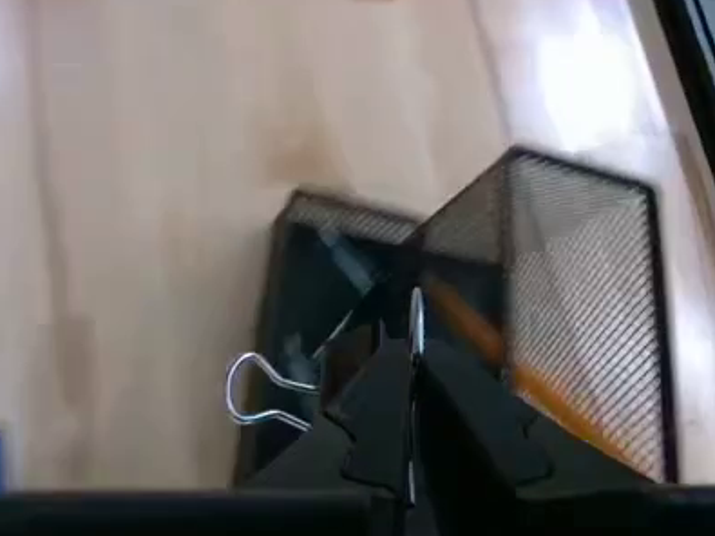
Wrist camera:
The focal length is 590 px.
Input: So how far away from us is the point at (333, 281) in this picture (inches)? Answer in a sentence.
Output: The point at (333, 281) has a depth from the camera of 9.4in.
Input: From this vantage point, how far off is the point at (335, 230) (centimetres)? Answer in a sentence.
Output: From where the picture was taken, the point at (335, 230) is about 24.5cm away.
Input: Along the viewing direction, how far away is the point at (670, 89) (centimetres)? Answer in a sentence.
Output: From the lens, the point at (670, 89) is about 34.6cm away.
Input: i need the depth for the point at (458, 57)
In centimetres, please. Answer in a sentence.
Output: The point at (458, 57) has a depth from the camera of 29.5cm.
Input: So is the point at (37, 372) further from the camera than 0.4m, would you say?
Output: nope
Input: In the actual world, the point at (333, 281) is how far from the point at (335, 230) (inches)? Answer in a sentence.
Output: From the point at (333, 281) to the point at (335, 230) it is 0.9in.
